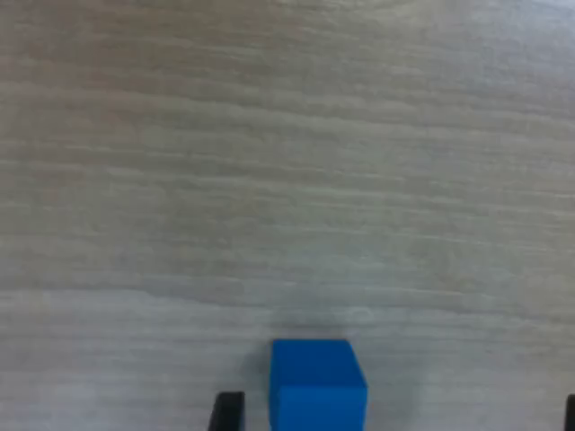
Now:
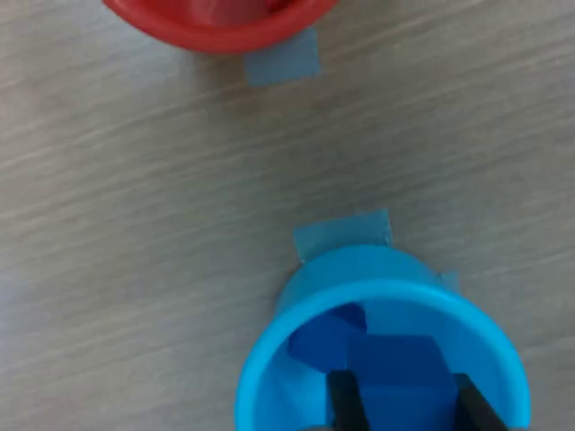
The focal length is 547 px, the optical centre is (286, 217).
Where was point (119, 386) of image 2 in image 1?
out of view
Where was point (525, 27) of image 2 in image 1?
out of view
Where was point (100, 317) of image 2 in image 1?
out of view
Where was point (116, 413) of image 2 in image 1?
out of view
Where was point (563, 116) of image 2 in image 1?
out of view
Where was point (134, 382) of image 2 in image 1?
out of view
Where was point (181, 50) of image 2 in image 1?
out of view
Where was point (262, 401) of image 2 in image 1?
out of view
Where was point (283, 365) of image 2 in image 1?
out of view
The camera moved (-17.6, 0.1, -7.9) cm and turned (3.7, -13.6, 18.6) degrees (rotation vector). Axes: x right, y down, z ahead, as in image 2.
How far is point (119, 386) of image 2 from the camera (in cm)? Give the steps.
Match in image 1: out of view, so can't triangulate
Depth by eye ≈ 27.4 cm
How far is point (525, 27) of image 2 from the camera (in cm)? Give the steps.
Match in image 1: out of view, so can't triangulate
Depth by eye ≈ 22.7 cm
